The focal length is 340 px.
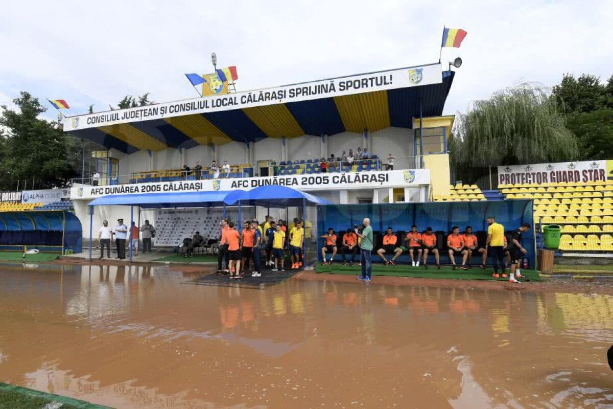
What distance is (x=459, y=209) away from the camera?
1143cm

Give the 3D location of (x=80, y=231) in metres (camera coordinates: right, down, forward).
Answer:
(-11.76, 1.39, 17.91)

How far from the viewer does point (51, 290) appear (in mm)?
8906

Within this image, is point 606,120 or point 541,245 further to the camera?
point 606,120

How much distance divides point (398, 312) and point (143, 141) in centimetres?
2124

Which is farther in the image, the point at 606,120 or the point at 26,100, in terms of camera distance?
the point at 26,100

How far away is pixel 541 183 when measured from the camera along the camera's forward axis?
1817 centimetres

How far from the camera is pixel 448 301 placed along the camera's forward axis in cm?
740

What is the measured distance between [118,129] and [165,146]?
3.07 metres

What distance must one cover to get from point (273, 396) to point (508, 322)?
4.35m

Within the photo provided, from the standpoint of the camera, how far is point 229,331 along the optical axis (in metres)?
5.36

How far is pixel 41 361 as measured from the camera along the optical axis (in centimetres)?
424

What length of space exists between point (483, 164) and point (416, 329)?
1778 centimetres

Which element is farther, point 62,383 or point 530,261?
point 530,261

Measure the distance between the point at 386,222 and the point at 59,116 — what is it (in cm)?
3195

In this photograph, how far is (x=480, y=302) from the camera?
7211 millimetres

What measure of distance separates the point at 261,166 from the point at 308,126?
3550 millimetres

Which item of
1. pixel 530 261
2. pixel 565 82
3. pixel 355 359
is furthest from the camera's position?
pixel 565 82

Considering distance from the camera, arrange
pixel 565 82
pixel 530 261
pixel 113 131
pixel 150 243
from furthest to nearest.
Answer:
pixel 565 82, pixel 113 131, pixel 150 243, pixel 530 261

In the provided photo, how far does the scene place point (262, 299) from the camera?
765cm

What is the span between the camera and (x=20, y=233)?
18.2 m

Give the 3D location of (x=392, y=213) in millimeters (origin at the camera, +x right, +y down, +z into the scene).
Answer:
(3022, 332, 12086)

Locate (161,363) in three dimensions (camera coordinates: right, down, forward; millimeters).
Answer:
(-1738, 1903, 4117)
